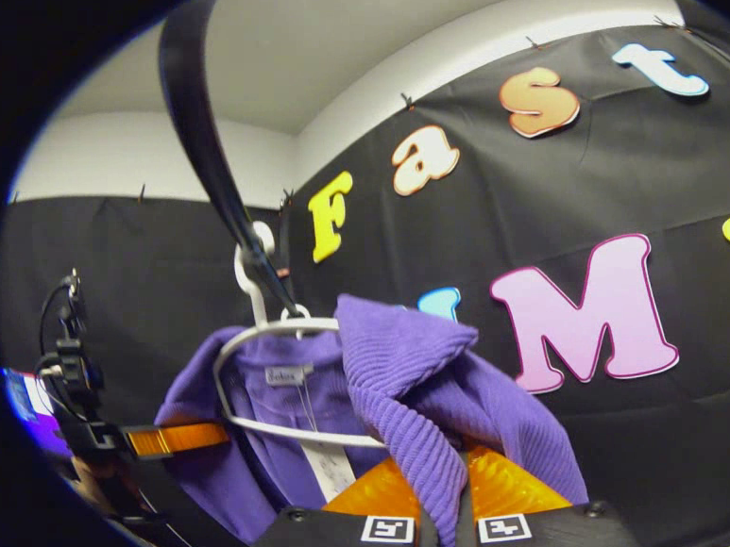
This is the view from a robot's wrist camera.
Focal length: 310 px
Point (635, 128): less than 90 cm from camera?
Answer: Yes
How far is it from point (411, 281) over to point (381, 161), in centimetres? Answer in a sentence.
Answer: Measured in 3D, the distance from point (411, 281) to point (381, 161) is 45.8 cm.
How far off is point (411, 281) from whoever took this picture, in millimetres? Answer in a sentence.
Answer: The estimated depth of point (411, 281) from the camera is 733 mm.
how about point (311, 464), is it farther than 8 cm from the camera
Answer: Yes
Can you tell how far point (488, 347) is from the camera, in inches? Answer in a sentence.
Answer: From the viewpoint of this photo, point (488, 347) is 21.8 in away.
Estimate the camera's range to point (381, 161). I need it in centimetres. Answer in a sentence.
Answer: Point (381, 161) lies at roughly 89.5 cm from the camera.
